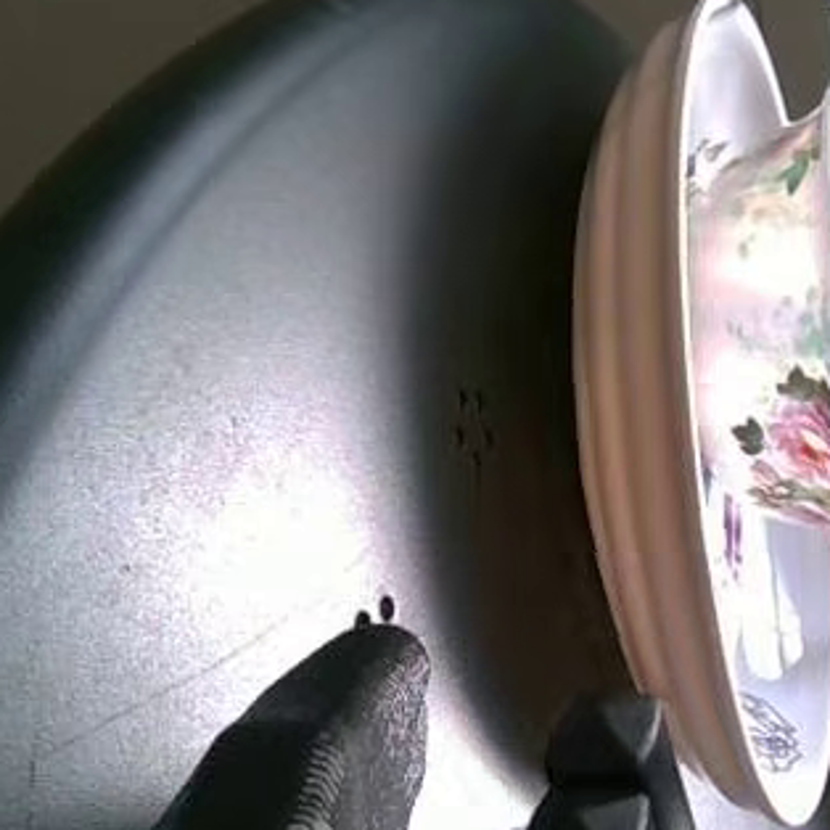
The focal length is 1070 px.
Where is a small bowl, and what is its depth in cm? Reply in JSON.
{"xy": [778, 342], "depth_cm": 26.8}
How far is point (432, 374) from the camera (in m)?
0.194
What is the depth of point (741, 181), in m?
0.289
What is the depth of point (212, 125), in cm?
14.5
